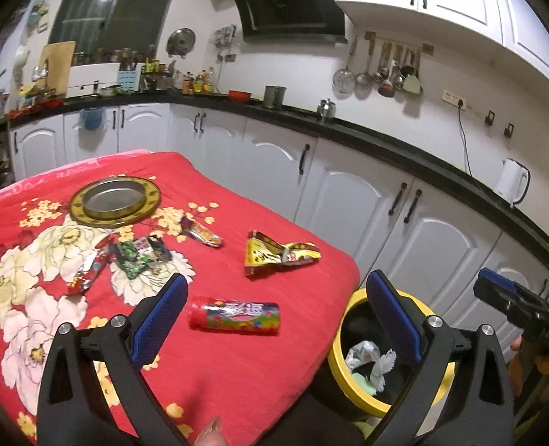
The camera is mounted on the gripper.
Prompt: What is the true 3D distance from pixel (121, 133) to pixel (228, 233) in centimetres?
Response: 138.4

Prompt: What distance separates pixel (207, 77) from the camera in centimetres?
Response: 156.1

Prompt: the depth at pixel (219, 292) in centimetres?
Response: 25.2

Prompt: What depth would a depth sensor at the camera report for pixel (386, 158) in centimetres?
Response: 63.8

